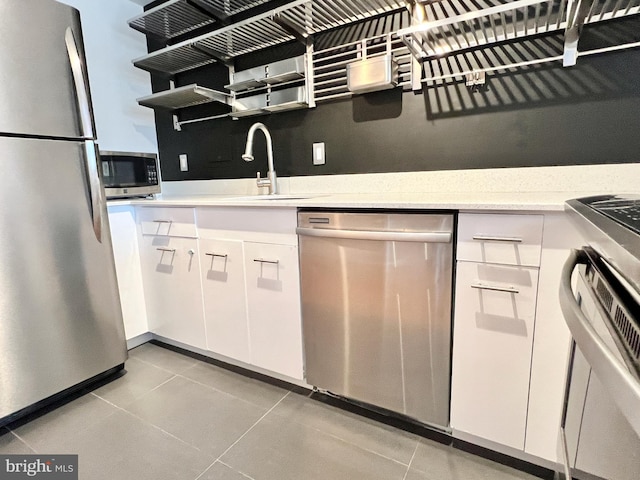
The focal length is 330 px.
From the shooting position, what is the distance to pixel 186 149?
2.47 metres

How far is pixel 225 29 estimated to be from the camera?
1790 mm

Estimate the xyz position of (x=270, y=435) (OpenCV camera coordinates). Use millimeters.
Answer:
(-203, 800, 1335)

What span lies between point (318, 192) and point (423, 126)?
2.20 ft

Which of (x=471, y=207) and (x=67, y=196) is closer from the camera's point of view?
(x=471, y=207)

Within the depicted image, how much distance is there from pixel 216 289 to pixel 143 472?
80 cm

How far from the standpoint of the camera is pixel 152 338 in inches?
87.5

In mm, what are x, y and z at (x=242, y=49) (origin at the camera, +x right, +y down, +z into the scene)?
(-482, -1185, 2029)

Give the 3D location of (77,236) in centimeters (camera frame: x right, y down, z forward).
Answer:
(-115, -2, 155)

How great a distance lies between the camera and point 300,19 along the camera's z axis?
167cm

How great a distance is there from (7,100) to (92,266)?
76cm

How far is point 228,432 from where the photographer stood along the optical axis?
4.46 feet

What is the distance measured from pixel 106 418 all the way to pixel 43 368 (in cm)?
36

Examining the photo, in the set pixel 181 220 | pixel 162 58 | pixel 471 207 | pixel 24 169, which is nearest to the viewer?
pixel 471 207

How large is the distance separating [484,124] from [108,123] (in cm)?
236

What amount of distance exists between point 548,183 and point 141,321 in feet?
7.68

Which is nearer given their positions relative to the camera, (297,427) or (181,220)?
(297,427)

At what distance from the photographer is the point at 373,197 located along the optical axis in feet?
4.64

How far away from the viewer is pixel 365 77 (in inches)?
63.0

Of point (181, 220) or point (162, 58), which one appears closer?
point (181, 220)

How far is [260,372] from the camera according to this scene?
1.76 metres

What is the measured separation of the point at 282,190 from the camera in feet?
6.77

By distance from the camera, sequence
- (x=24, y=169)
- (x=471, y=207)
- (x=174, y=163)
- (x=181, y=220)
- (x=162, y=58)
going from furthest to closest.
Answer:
(x=174, y=163) → (x=162, y=58) → (x=181, y=220) → (x=24, y=169) → (x=471, y=207)
